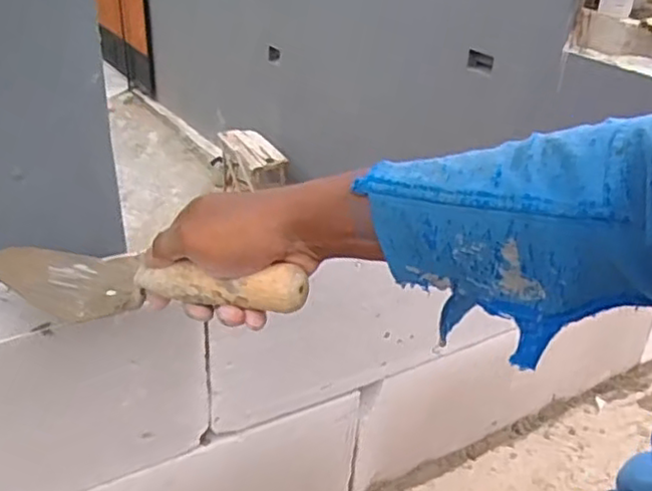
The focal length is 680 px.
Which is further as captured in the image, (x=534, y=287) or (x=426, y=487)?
(x=426, y=487)

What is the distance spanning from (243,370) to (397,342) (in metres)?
0.208

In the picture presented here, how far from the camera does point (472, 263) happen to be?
435 mm

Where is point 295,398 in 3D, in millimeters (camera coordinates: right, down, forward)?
(-35, 175, 776)

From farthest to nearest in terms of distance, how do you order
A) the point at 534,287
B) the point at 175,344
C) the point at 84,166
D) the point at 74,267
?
the point at 84,166 → the point at 175,344 → the point at 74,267 → the point at 534,287

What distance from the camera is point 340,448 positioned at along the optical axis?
870 millimetres

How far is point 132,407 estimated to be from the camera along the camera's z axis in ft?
2.160

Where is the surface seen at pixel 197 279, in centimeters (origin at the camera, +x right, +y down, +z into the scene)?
(-9.1, 2.4, 48.3)

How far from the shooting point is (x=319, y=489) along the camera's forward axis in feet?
2.892

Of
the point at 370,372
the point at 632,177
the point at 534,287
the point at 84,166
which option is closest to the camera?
the point at 632,177

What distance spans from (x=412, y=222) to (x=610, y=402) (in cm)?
88.1

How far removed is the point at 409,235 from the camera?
441 millimetres

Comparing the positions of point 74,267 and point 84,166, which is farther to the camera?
point 84,166

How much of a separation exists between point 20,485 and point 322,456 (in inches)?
14.34

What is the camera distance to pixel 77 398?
2.045ft

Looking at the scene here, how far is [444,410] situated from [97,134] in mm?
592

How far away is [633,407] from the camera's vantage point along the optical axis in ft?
3.755

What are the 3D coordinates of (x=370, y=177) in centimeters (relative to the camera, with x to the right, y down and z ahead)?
(2.9, -4.4, 44.1)

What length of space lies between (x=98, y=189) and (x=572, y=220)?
498mm

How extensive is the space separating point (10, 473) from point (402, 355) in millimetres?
449

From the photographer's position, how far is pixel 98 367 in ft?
2.023

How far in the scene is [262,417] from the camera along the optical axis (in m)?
0.755

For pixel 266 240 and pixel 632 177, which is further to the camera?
pixel 266 240
